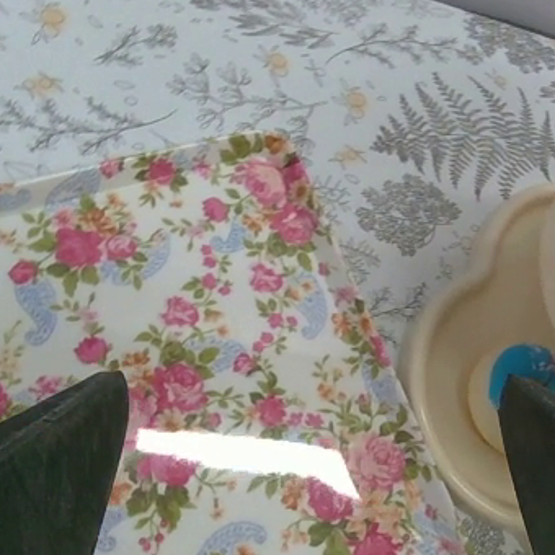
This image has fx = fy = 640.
From the fingertips, the distance to the flowered tray at x=188, y=408 comes to 20.1 cm.
